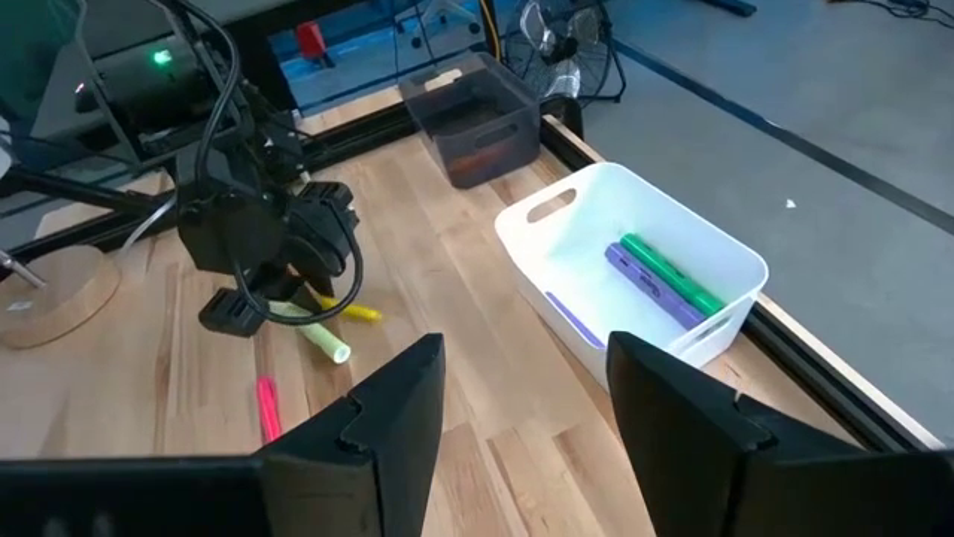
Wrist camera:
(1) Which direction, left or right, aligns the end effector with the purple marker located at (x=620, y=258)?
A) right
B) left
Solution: A
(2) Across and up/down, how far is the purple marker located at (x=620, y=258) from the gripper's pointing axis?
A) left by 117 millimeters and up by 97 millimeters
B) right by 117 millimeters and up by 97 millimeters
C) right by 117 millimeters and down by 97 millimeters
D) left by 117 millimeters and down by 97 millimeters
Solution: C
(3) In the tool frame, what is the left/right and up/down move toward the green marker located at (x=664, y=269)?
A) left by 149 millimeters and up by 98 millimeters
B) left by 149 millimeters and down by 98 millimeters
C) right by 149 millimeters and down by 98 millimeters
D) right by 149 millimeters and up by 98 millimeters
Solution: C
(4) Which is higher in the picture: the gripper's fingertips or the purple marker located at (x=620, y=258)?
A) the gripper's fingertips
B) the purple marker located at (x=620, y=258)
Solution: B
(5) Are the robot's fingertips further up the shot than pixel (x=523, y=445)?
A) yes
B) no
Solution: A
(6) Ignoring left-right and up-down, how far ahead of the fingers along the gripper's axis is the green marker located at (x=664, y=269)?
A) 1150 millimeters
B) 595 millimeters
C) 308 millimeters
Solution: C
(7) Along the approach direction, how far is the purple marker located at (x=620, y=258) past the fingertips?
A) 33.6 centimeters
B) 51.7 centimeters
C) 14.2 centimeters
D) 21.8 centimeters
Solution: A
